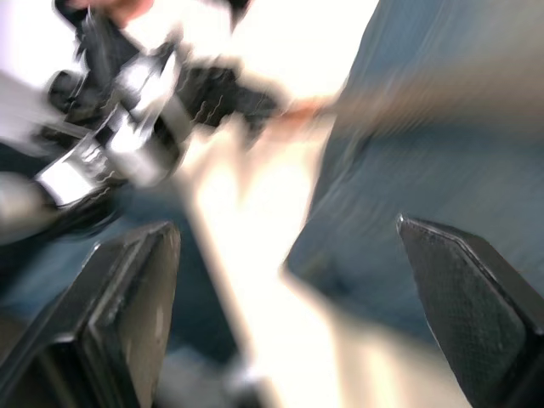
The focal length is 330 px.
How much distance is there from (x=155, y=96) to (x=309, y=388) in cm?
23.2

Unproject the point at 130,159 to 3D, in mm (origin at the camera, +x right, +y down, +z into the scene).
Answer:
(-115, -34, 269)

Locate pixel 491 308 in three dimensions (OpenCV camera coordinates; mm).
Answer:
(42, 21, 62)

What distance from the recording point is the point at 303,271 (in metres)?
0.23

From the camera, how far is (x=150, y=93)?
262 millimetres

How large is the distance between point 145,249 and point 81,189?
0.28 metres

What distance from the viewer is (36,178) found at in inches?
12.69

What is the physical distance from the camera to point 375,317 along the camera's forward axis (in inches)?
6.84

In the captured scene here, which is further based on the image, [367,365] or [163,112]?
[163,112]

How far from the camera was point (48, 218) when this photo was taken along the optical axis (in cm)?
31.3

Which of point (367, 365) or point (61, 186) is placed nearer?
point (367, 365)

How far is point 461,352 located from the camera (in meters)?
0.07

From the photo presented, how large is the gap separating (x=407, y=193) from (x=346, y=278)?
61 mm

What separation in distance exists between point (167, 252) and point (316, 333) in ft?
0.47

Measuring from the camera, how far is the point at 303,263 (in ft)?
0.76

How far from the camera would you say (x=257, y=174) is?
0.34 meters

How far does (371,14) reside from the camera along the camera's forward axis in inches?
11.88

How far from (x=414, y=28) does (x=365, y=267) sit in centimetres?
18.3

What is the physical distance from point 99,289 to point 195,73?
0.25 m

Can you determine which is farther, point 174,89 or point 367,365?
point 174,89

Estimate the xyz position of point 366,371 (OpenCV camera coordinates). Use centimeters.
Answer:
(4.8, 8.6, 16.5)
